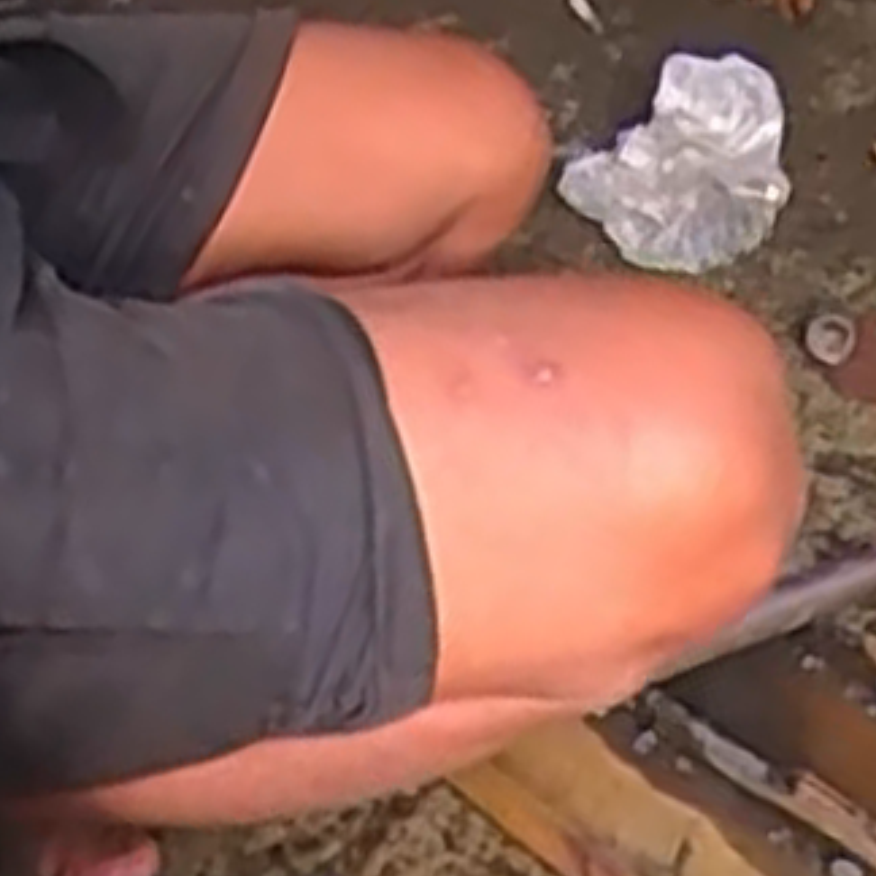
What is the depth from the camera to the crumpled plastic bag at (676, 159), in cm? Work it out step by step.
Opposite edges: (777, 85), (615, 249)
True size across the view: about 13.5 cm
Size in pixels = sqrt((777 - 615)^2 + (249 - 85)^2) = 231 px
Focal length: about 1860 px
Depth = focal length * true size / size in pixels = 1860 * 13.5 / 231 = 108.7 cm
